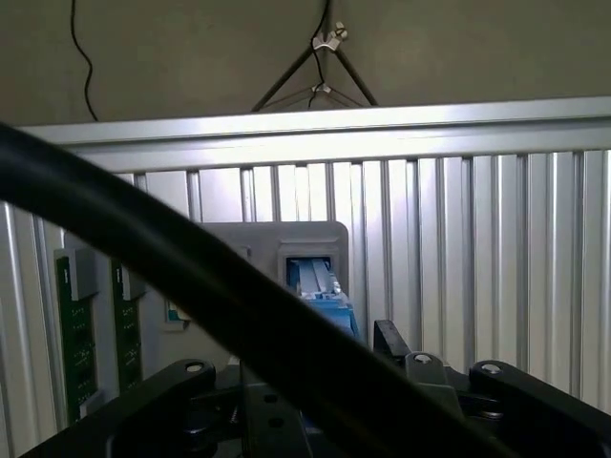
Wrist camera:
- Between the point at <24, 81> and the point at <149, 137>, which is further from where the shot was taken?
1) the point at <149, 137>
2) the point at <24, 81>
- 2) the point at <24, 81>
- In this picture, how far from the camera is the point at <317, 227>?
1) 270 mm
2) 437 mm
3) 167 mm
- 1) 270 mm
- Please tell me the depth of the point at <167, 120> as seen from the camera.
1) 128 mm
2) 272 mm
3) 60 mm
- 2) 272 mm
- Compute the depth of the point at <309, 248> in camera coordinates.
1) 249 mm
2) 901 mm
3) 1712 mm
4) 474 mm
- 1) 249 mm
